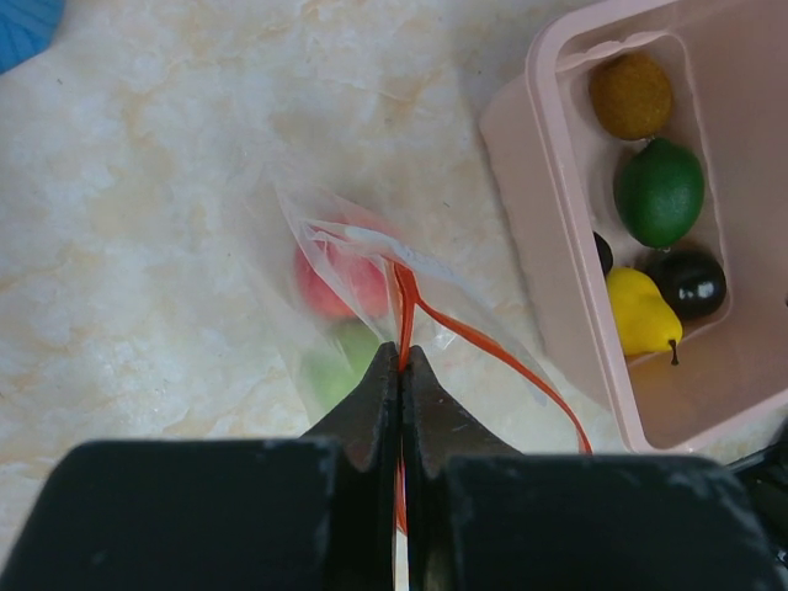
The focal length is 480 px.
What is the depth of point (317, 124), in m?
0.37
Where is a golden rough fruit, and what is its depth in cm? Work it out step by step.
Location: (631, 89)
Edges: (619, 57), (646, 136)
Size in the image = sqrt((646 - 619)^2 + (136 - 57)^2) = 83 px
True size ≈ 6.7 cm
Distance = focal length * true size / size in the image = 480 * 6.7 / 83 = 38.7 cm
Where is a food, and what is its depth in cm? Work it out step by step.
Location: (660, 185)
Edges: (629, 161), (692, 224)
Size in the image = sqrt((692 - 629)^2 + (224 - 161)^2) = 89 px
True size ≈ 7.2 cm
Distance = focal length * true size / size in the image = 480 * 7.2 / 89 = 38.8 cm
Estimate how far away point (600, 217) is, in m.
0.44
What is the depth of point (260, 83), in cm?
35.6
